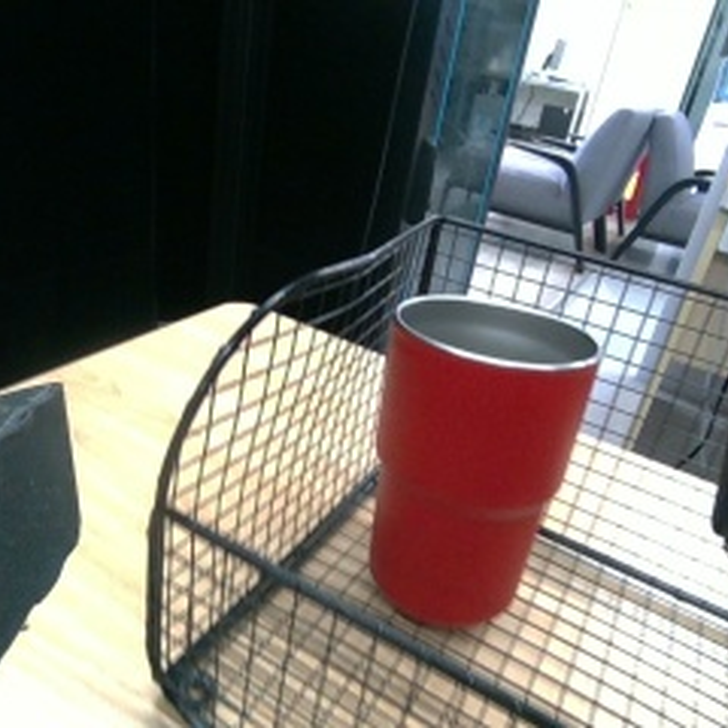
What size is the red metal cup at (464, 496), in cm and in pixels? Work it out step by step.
True size: about 15.0 cm
Edges: (438, 627), (503, 303)
Size in pixels = sqrt((503 - 438)^2 + (627 - 303)^2) = 330 px
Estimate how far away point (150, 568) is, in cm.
21.9
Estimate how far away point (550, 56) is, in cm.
430.5
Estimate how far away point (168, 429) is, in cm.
42.1
